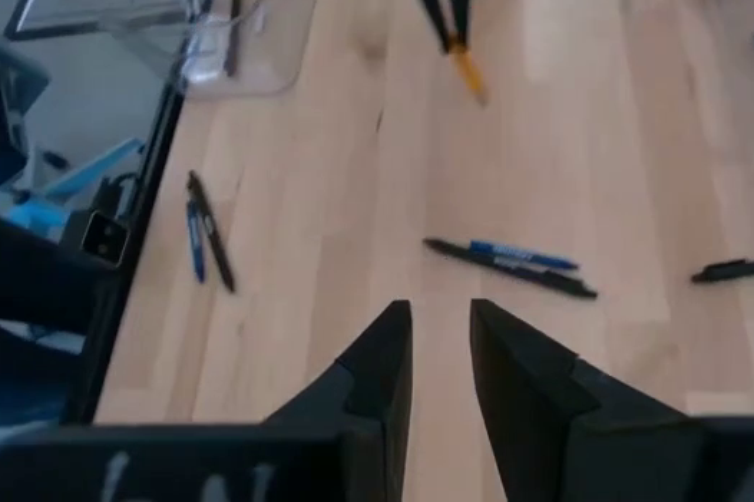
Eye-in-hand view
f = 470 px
(1) If the camera pans right, does the black pen @ (x=194, y=185) leave the frame later or earlier than whatever is at the centre right now?
a: earlier
b: later
Solution: a: earlier
(2) With the camera turning rightward, would whatever is at the centre of the current view leave the shot later or earlier than the black pen @ (x=194, y=185)?
a: earlier
b: later
Solution: b: later
